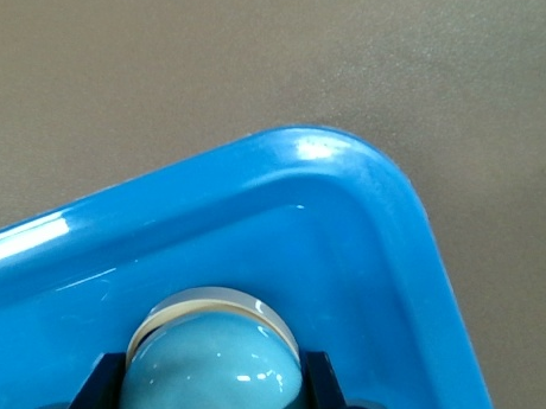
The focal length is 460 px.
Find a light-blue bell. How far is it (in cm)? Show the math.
Position in the image: (213, 387)
Edge pixels: (121, 387), (304, 387)
Apparent span = 304 − 121 = 183 px
Physical span ≈ 5.1 cm
Depth = focal length × physical span / apparent span = 460 × 5.1 / 183 = 12.8 cm
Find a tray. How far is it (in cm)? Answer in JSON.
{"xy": [337, 155], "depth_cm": 12.4}
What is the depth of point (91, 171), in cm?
15.9
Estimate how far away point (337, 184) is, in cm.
12.7
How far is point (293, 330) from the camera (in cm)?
15.8
